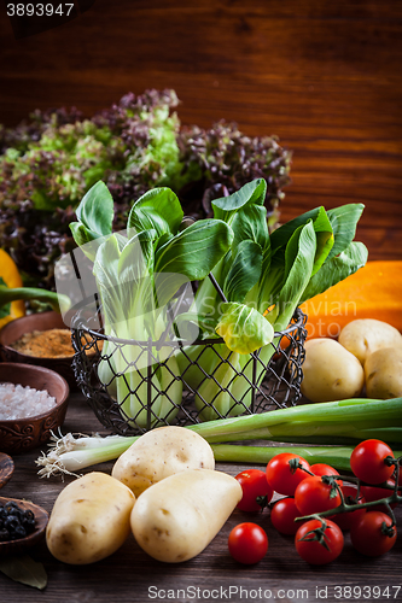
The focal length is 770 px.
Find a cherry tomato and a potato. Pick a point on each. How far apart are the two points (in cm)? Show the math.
Cherry tomato: at (319, 542), depth ≈ 45.0 cm
Potato: at (184, 513), depth ≈ 45.5 cm
Difference across the image ≈ 8.1 cm
Depth difference = 45.5 - 45.0 = 0.5 cm
Total distance = √(difference across the image² + depth difference²) = √(8.1² + 0.5²) = 8.1 cm
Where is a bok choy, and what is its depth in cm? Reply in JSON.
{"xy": [144, 293], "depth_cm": 54.3}
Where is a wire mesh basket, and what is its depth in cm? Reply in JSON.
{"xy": [182, 376], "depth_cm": 58.2}
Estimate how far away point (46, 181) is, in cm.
83.5
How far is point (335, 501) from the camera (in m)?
0.470
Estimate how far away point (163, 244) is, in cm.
53.5
